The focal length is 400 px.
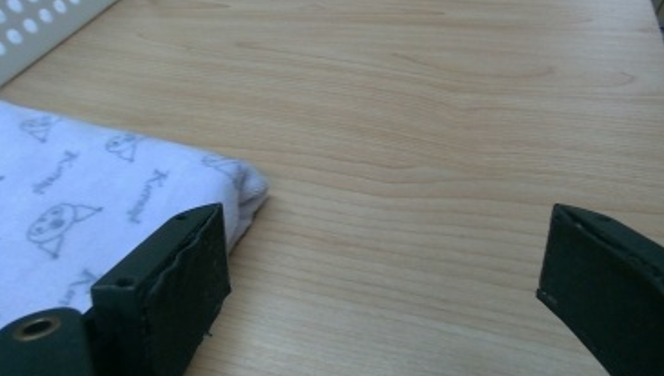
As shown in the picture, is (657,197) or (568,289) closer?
(568,289)

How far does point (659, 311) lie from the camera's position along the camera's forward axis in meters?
0.061

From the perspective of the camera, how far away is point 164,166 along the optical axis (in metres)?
0.180

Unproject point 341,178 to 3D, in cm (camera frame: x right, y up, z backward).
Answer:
(0.5, 0.4, -19.6)

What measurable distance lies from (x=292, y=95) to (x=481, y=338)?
17.2cm

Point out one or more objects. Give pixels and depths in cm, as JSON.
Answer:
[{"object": "cloth", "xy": [66, 206], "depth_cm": 17.8}]

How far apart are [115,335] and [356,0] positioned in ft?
1.002

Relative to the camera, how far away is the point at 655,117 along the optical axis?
19.4 centimetres

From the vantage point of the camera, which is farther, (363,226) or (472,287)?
(363,226)

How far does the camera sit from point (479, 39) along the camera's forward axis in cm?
25.8

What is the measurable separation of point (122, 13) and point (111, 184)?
24.0cm

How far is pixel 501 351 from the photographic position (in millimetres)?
135

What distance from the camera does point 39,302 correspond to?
0.479 ft

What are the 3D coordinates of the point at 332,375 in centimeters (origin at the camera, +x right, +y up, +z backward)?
(0.0, -6.6, -13.8)

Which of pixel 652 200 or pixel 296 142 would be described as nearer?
pixel 652 200

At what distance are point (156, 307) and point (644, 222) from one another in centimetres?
18.5

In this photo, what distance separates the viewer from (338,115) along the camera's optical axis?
0.227 m

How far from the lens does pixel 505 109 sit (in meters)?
0.212
